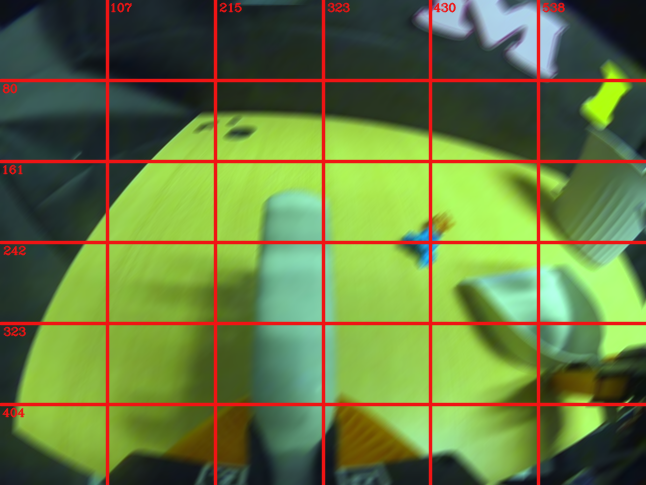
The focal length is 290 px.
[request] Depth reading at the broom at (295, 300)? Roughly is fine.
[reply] Around 121 mm.
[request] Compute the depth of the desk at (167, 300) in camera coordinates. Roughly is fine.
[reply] The camera is 246 mm from the desk at (167, 300).
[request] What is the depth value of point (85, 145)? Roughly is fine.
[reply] Depth: 412 mm.
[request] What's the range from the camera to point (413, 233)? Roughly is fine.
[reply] Looks like 357 mm.
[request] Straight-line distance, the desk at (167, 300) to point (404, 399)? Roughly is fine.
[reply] 252 mm
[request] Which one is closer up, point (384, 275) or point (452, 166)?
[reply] Point (384, 275) is nearer the lens.
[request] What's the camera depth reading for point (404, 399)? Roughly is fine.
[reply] 203 mm or so.
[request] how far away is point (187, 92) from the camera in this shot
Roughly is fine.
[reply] 489 mm, roughly.
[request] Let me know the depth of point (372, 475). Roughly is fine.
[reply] About 57 mm.
